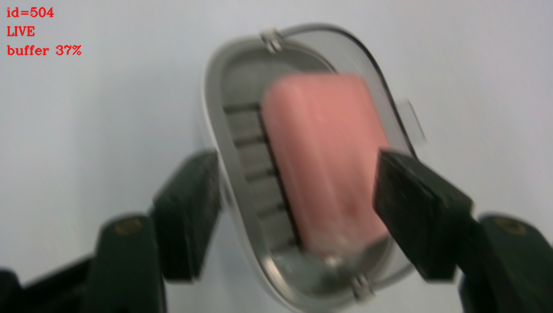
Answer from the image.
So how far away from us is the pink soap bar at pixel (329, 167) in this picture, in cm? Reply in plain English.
The pink soap bar at pixel (329, 167) is at a depth of 11.7 centimeters.
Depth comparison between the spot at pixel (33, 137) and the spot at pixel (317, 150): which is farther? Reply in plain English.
In terms of distance to the camera, between the spot at pixel (33, 137) and the spot at pixel (317, 150) the larger belongs to the spot at pixel (33, 137).
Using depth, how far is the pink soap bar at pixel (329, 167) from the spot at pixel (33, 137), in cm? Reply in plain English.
A straight line from the pink soap bar at pixel (329, 167) to the spot at pixel (33, 137) would be 17.6 centimeters long.
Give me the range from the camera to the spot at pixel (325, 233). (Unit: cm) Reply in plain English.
Looking through the camera, the spot at pixel (325, 233) is about 11.6 centimeters away.
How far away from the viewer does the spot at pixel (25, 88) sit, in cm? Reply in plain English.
From the viewpoint of this photo, the spot at pixel (25, 88) is 17.3 centimeters away.
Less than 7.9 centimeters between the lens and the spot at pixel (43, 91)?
no
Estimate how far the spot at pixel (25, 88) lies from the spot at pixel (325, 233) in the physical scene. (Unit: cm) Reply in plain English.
In the real scene, the spot at pixel (325, 233) and the spot at pixel (25, 88) are separated by 19.8 centimeters, point to point.
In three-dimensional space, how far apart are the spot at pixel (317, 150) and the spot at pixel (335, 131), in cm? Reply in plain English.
The distance separating the spot at pixel (317, 150) and the spot at pixel (335, 131) is roughly 1.3 centimeters.
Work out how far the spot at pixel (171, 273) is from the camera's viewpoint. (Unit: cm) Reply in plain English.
The distance from the camera to the spot at pixel (171, 273) is 7.0 centimeters.
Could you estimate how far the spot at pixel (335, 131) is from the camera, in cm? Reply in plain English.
The depth of the spot at pixel (335, 131) is 12.5 centimeters.
